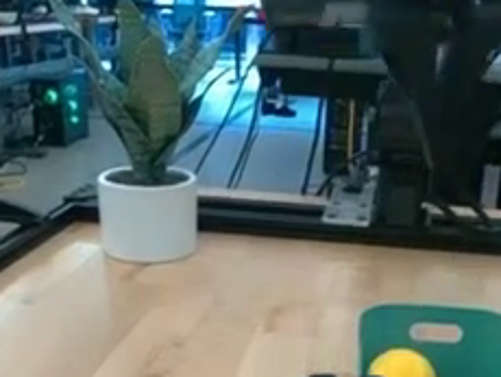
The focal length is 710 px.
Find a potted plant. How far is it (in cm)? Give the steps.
Position in the image: (149, 94)
Edge pixels: (122, 260), (144, 17)
Apparent size = sqrt((144 - 122)**2 + (260 - 17)**2) = 244 px
True size ~ 22.1 cm
Depth = focal length * true size / apparent size = 710 * 22.1 / 244 = 64.3 cm
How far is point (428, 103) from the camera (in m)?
0.361
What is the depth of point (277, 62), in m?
1.213
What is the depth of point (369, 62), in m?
1.149
